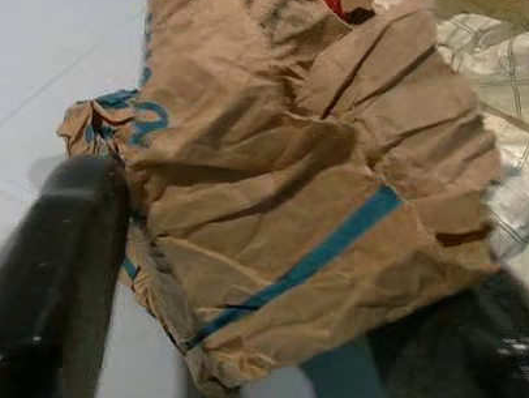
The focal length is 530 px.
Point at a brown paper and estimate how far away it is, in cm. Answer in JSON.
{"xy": [310, 157], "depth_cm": 7.6}
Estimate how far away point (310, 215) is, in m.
0.08
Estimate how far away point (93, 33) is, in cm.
27.6
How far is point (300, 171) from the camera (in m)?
0.08
